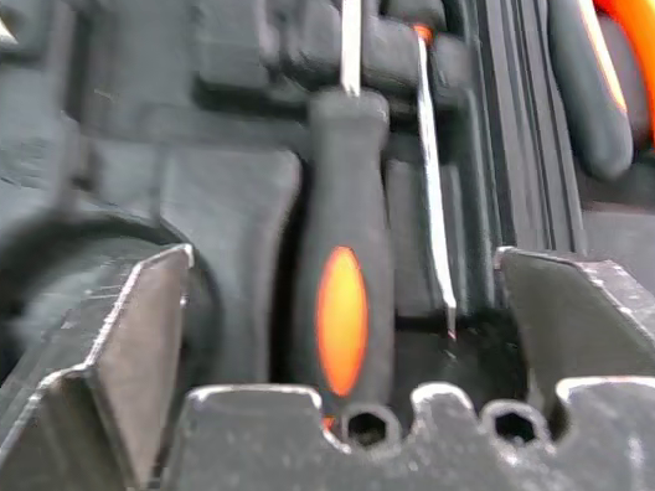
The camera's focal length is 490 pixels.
Question: At what distance from the camera does pixel column 641, row 248 appear? I need it in cm.
Answer: roughly 13cm

Question: Which one is less deep in the scene, pixel column 56, row 278 or pixel column 584, row 222?
Answer: pixel column 56, row 278

Question: the depth at the black-and-orange screwdriver at pixel column 344, row 280? I need it in cm.
Answer: roughly 11cm

Question: Pixel column 393, row 303 is how far from the camera? I need it in cm.
Answer: roughly 12cm

Question: If I'm looking through this camera, how far away is pixel column 36, row 109? I need it in cm.
Answer: roughly 12cm

Question: need distance pixel column 56, row 278 to the black-and-orange screwdriver at pixel column 344, row 280
I need it in cm.
Answer: roughly 7cm

Question: What's the distance between pixel column 36, row 109 and pixel column 584, row 222? I need it in cm.
Answer: roughly 14cm

Question: Tell me if pixel column 645, row 99 is farther away than pixel column 496, row 357.
Answer: yes

